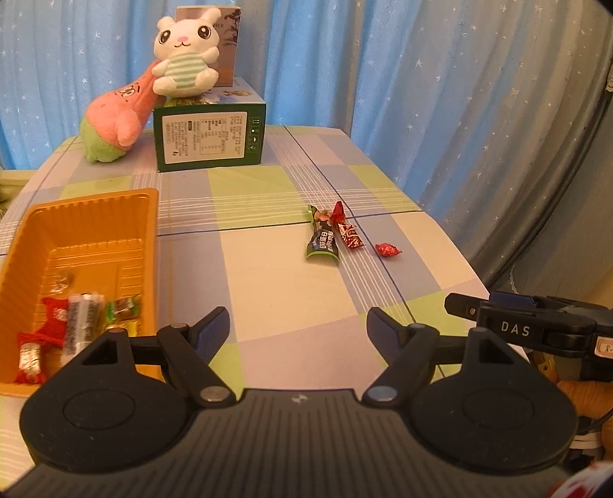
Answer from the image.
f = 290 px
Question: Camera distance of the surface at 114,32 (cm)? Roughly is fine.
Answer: 52 cm

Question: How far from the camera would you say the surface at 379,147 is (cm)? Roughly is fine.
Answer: 91 cm

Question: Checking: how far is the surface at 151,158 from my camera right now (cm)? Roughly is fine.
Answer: 51 cm

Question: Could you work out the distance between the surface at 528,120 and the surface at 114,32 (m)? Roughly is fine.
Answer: 1.39 m

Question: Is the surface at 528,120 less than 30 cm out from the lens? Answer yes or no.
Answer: no

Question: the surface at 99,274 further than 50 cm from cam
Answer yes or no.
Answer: no

